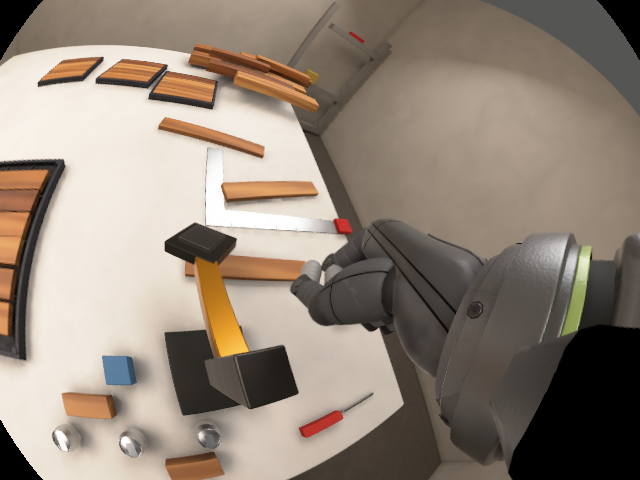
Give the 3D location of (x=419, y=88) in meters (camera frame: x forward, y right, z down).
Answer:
(1.616, 0.950, -1.447)

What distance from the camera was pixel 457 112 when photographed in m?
1.363

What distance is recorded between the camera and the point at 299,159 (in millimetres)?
791

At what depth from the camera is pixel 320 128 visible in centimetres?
261.2

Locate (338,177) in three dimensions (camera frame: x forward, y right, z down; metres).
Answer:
(2.457, 0.212, -0.715)

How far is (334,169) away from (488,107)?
5.869ft

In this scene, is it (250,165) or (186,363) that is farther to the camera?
(250,165)

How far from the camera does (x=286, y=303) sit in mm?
466

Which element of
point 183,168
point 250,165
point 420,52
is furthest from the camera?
point 420,52

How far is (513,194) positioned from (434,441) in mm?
2203

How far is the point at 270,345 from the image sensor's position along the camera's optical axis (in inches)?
15.54

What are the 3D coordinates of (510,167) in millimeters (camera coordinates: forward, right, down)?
(1081, 1333, -507)

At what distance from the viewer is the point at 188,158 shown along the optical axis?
499mm

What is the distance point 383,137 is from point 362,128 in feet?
1.133

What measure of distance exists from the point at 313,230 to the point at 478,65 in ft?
6.763

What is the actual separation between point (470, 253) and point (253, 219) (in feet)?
1.689

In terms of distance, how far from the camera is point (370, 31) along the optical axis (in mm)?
1742

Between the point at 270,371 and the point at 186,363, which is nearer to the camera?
the point at 270,371

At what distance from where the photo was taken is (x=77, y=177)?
27.3cm

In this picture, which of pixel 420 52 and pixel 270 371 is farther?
pixel 420 52

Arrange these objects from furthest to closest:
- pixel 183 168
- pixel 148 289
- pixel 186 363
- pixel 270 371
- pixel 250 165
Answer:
pixel 250 165, pixel 183 168, pixel 148 289, pixel 186 363, pixel 270 371

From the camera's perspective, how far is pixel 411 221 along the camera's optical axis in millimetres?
1763

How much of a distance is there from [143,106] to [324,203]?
0.734 metres
